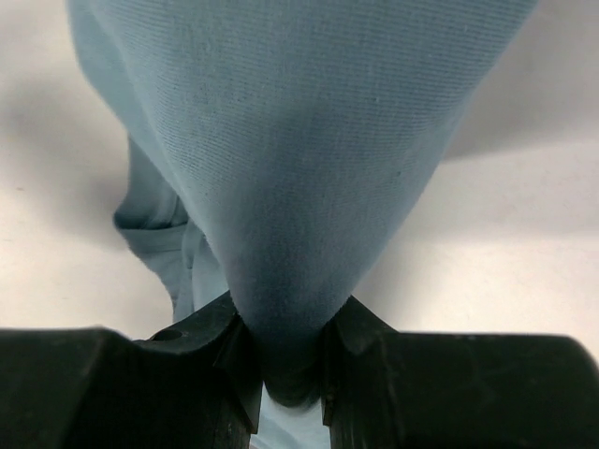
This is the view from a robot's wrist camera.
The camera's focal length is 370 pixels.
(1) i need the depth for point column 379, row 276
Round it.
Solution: 22 cm
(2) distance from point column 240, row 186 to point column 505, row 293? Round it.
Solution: 18 cm
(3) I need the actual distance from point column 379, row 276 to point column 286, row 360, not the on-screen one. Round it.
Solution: 13 cm
